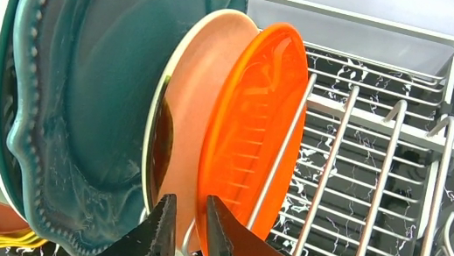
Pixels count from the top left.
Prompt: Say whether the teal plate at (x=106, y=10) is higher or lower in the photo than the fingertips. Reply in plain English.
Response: The teal plate at (x=106, y=10) is higher in the photo.

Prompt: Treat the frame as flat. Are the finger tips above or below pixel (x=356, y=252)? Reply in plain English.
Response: The finger tips appear above pixel (x=356, y=252) in the frame.

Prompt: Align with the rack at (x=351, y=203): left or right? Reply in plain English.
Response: Relative to the gripper, the rack at (x=351, y=203) is on the right.

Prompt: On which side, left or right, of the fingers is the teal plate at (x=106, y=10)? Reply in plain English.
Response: To center on the teal plate at (x=106, y=10), the arm must translate left.

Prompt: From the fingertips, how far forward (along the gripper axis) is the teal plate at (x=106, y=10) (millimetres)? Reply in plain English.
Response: Counting only the direction the gripper points, the teal plate at (x=106, y=10) is ahead of the jaw tips by 49 mm.

